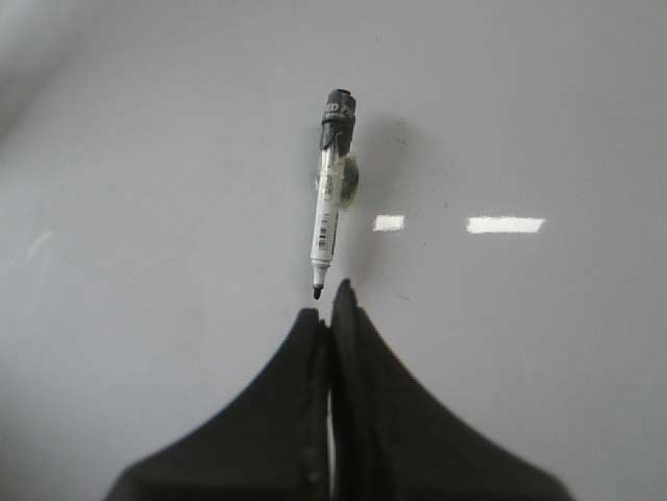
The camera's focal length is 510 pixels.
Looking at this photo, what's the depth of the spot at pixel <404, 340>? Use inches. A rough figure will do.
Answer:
13
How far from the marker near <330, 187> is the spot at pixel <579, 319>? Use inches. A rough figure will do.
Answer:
7
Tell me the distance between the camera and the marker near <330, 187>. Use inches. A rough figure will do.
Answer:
13
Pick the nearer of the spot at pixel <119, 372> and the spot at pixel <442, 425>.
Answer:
spot at pixel <442, 425>
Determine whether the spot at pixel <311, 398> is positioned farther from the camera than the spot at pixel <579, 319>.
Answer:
No.
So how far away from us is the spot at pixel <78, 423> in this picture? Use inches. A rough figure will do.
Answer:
13
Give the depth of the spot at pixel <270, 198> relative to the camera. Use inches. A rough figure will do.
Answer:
14
